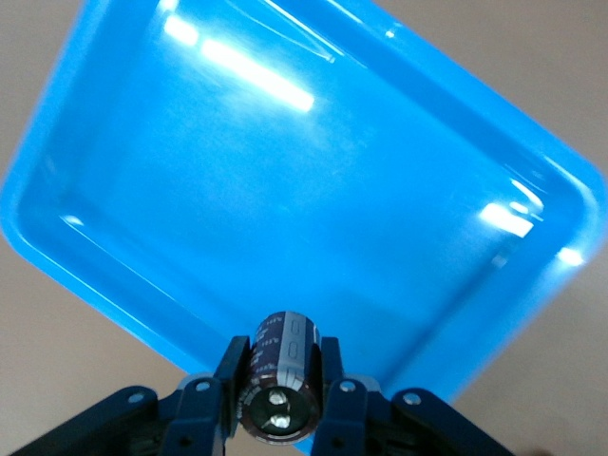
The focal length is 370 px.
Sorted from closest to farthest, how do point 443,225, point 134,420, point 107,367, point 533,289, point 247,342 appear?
1. point 134,420
2. point 247,342
3. point 533,289
4. point 443,225
5. point 107,367

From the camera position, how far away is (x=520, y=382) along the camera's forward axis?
269 mm

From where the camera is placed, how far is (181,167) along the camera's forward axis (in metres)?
0.261

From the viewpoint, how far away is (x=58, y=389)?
0.314 m

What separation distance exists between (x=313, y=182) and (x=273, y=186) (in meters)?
0.029

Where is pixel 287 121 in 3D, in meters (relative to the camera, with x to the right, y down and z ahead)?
(-0.013, -0.074, 0.246)

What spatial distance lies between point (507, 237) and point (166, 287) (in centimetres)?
24.9

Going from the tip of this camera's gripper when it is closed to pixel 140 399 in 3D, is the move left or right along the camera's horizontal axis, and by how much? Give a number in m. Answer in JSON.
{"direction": "left", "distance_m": 0.039}

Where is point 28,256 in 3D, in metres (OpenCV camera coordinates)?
(-0.197, 0.017, 0.258)

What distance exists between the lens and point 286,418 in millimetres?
127

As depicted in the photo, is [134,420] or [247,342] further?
[247,342]

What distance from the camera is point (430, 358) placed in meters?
0.259

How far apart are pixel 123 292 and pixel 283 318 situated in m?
0.164

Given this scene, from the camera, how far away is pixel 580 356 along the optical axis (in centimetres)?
26.0

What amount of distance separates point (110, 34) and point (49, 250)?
0.153 meters

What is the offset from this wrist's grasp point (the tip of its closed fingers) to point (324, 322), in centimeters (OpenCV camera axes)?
(2.3, 0.5, 11.0)

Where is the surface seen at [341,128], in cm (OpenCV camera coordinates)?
(2.3, -6.8, 24.3)

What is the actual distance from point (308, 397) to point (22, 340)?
303 millimetres

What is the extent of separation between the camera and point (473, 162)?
23.9cm

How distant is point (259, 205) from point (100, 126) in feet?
0.417

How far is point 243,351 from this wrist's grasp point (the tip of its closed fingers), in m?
0.026

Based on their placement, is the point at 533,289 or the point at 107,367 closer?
the point at 533,289

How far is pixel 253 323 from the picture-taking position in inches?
11.04

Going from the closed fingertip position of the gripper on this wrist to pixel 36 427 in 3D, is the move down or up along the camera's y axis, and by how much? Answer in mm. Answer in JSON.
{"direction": "down", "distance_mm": 112}

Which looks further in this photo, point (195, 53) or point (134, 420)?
point (195, 53)

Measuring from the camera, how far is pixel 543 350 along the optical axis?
26.2 centimetres

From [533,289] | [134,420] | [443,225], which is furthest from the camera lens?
[443,225]
